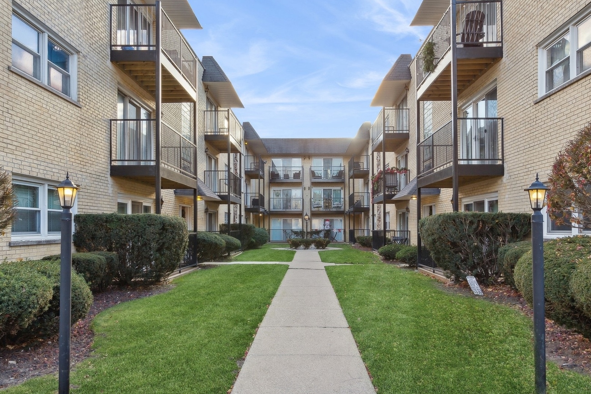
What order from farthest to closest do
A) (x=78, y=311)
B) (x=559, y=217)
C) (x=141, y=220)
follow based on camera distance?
(x=141, y=220)
(x=559, y=217)
(x=78, y=311)

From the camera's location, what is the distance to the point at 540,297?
358 centimetres

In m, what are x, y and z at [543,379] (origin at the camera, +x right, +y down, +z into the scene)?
(2.01, 1.48, 3.49)

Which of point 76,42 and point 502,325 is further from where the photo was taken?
point 76,42

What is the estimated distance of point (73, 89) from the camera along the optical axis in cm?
919

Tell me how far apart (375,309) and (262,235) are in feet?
66.3

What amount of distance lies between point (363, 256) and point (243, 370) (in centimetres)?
1434

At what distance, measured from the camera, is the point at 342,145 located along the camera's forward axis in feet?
121

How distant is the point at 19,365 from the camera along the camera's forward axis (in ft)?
14.1

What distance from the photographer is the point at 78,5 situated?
9319 millimetres

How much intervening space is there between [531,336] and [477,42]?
811 cm

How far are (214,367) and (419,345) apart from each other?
7.54 feet

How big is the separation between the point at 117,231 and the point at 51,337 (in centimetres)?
389

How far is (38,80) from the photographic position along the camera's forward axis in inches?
315

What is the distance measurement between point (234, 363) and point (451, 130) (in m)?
10.3

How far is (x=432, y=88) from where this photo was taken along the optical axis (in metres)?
13.4

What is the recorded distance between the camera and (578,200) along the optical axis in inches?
221

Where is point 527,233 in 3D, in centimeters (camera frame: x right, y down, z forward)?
(482, 75, 889)

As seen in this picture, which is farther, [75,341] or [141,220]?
[141,220]

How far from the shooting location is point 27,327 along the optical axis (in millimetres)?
4584

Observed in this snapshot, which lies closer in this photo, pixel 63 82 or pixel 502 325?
pixel 502 325

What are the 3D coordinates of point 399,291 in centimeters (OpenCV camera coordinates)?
(203, 184, 841)

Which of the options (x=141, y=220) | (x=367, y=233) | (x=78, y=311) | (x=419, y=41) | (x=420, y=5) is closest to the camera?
(x=78, y=311)
